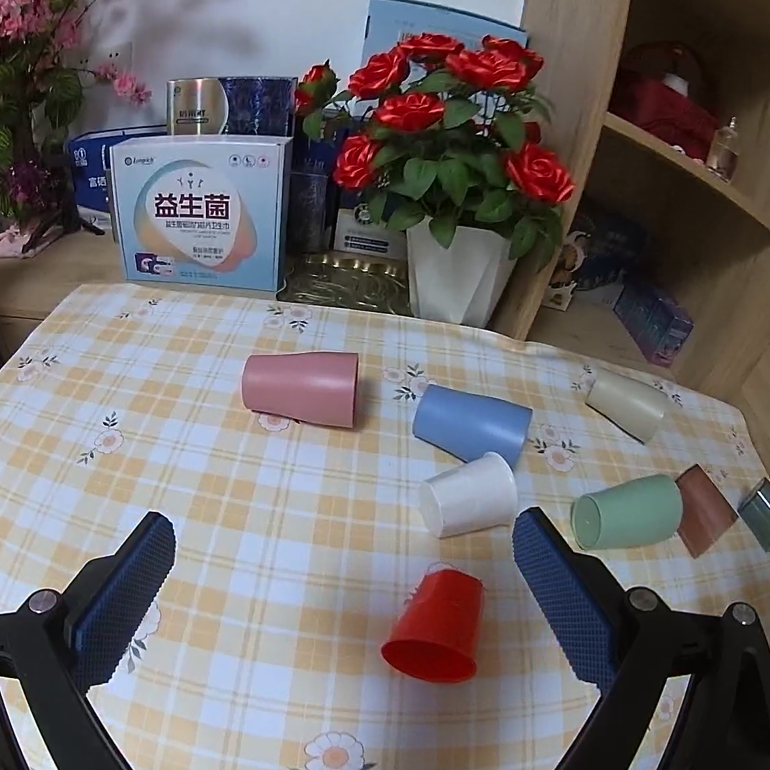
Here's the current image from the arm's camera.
[request] Measuring each object's horizontal distance from the right edge of the image, which is closer, the flower vase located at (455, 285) or the pink cup located at (308, 386)?
(1) the pink cup (2) the flower vase
[reply] 2
[request] If you edit the photo so the flower vase and the pink cup located at (308, 386) trade places, would the flower vase then be on the left or right of the pink cup located at (308, 386)?
(1) right (2) left
[reply] 2
